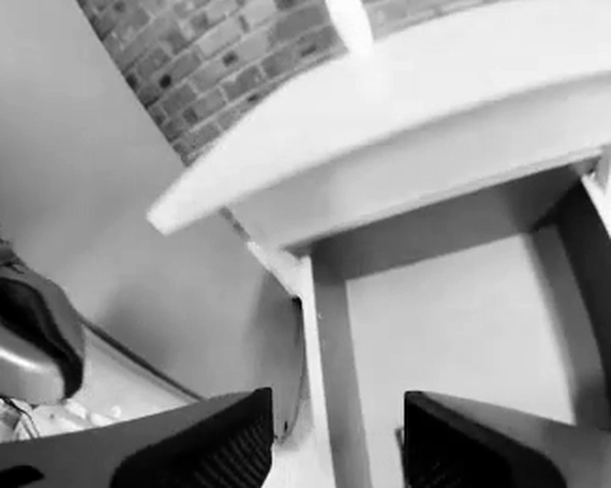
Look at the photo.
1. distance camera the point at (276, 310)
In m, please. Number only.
1.008
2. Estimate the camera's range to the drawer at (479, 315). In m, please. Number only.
0.293
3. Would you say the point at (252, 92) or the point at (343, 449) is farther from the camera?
point at (252, 92)
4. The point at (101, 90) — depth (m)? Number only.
0.561
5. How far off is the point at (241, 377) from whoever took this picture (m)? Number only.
0.762
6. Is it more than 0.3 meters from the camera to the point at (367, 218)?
no
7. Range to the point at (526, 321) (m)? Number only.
0.263
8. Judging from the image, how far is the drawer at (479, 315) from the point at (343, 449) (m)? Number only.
0.219
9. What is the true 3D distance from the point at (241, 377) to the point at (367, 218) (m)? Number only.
0.712
